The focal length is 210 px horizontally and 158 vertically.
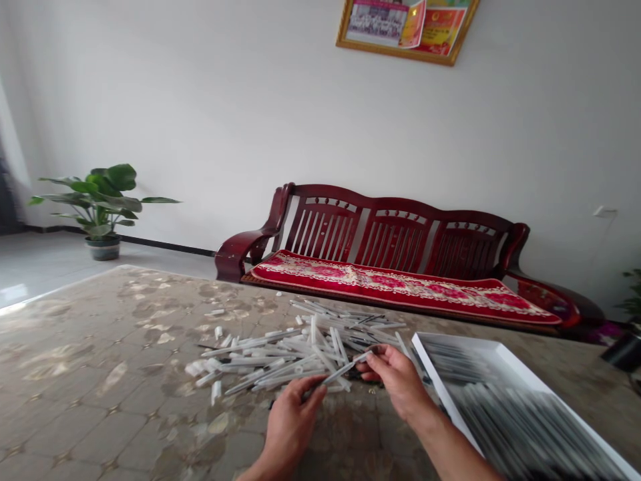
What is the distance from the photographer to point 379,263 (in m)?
1.46

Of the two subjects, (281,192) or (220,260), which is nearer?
(220,260)

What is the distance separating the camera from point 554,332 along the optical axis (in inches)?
37.25

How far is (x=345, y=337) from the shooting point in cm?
52.9

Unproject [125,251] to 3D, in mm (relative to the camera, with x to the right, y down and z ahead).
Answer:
(-1524, 108, 1788)

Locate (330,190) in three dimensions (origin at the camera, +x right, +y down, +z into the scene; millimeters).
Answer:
(70, -453, 1435)

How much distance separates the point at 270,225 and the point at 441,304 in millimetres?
1171

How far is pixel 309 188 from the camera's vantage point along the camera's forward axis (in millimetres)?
1453

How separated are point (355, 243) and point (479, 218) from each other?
0.91 meters

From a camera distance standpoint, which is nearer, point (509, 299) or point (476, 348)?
point (476, 348)

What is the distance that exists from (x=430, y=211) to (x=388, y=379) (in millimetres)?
1384

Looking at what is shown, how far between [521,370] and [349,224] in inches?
45.38

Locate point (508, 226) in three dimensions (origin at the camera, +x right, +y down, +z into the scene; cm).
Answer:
(131.6, -12.8, 136.6)

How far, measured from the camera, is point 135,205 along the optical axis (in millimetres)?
1344

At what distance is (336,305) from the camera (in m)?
0.67

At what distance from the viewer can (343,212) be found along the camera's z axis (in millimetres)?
1431

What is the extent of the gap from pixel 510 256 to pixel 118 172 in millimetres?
2669

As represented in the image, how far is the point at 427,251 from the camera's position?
1.44 meters

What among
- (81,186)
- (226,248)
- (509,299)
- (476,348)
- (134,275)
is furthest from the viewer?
(81,186)

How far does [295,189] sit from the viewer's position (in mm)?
1454

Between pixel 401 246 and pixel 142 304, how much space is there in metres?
1.34

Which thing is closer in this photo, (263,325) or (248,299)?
(263,325)

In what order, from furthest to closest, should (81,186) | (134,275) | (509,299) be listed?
(81,186) > (509,299) > (134,275)
